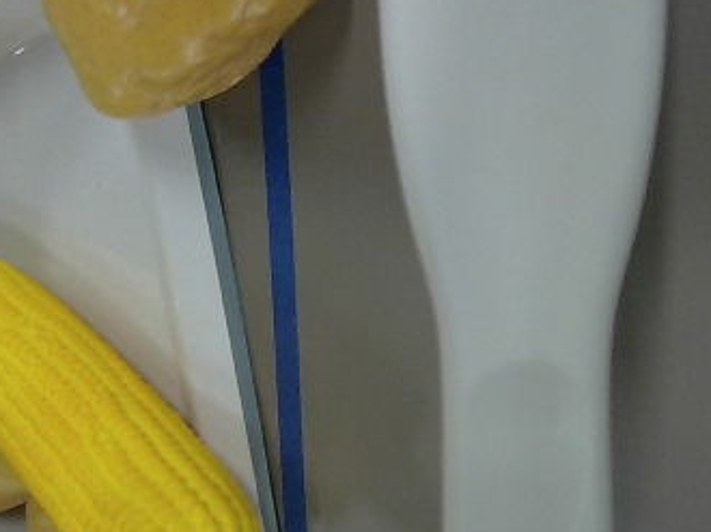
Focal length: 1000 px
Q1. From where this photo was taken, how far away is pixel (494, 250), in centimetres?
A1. roughly 13.1 cm

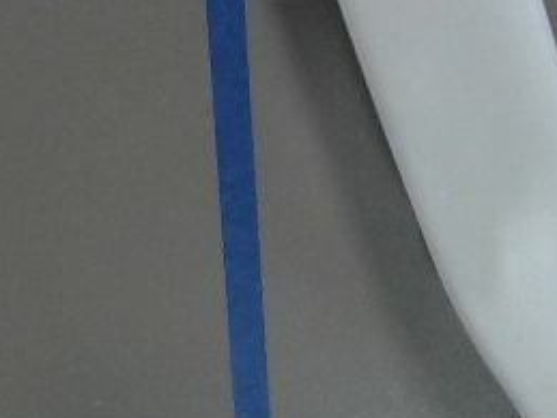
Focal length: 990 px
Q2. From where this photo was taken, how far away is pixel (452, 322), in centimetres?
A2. roughly 28.2 cm

